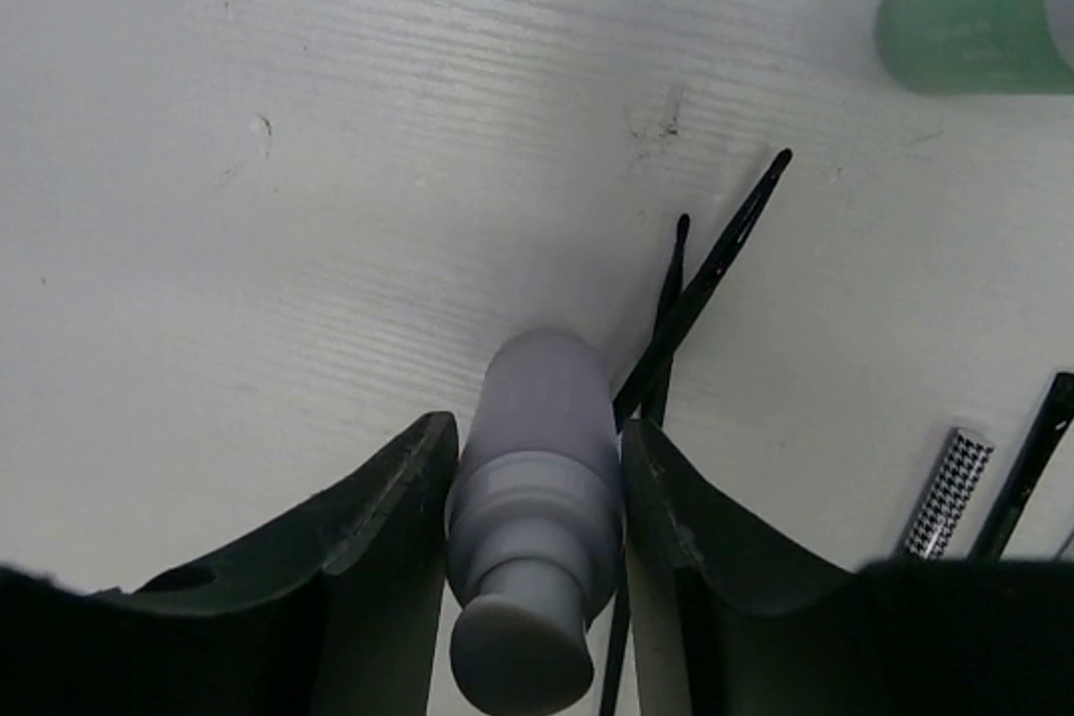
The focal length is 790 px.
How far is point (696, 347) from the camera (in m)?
0.198
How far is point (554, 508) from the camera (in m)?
0.113
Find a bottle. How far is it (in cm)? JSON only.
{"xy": [533, 500], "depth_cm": 11.4}
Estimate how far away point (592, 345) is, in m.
0.197
